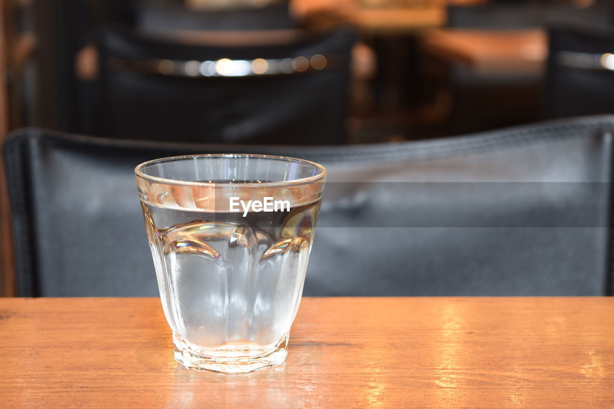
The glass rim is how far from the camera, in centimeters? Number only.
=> 50
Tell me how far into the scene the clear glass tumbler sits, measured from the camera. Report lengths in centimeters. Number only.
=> 52
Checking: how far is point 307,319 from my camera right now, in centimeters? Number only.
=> 60
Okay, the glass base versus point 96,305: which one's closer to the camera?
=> glass base
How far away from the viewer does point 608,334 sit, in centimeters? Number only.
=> 58
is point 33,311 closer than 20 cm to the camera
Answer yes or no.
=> no
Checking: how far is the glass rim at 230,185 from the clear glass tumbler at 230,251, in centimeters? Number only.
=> 4
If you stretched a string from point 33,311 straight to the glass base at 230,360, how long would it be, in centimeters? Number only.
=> 13
